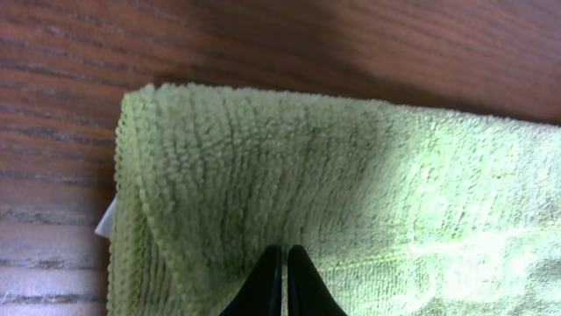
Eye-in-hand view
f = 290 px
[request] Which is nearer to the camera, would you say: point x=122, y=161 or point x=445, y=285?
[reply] point x=122, y=161
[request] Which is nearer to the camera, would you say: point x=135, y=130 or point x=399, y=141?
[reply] point x=135, y=130
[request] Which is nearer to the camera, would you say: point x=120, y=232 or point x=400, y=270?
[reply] point x=120, y=232
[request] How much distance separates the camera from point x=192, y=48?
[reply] 9.2 centimetres
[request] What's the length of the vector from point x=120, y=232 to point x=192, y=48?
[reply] 6.0 centimetres
